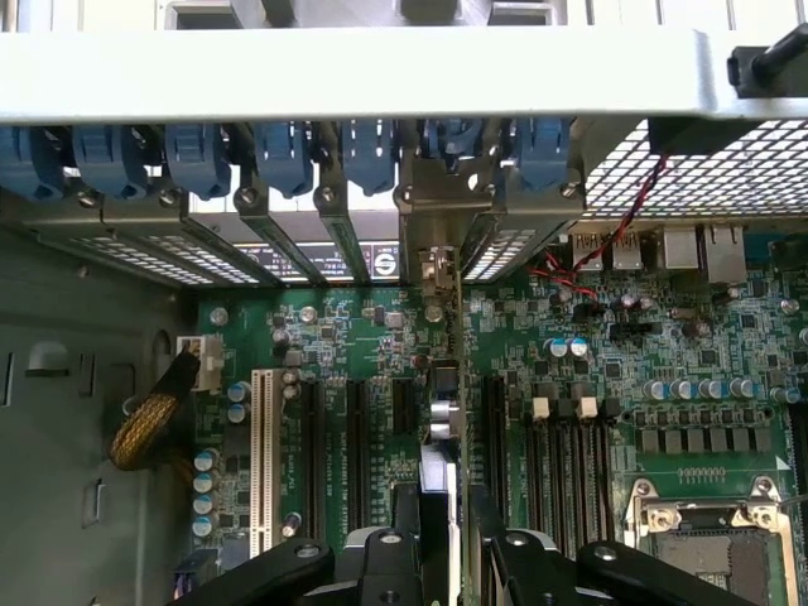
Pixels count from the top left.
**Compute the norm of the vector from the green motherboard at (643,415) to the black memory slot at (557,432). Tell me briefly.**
4.2cm or so.

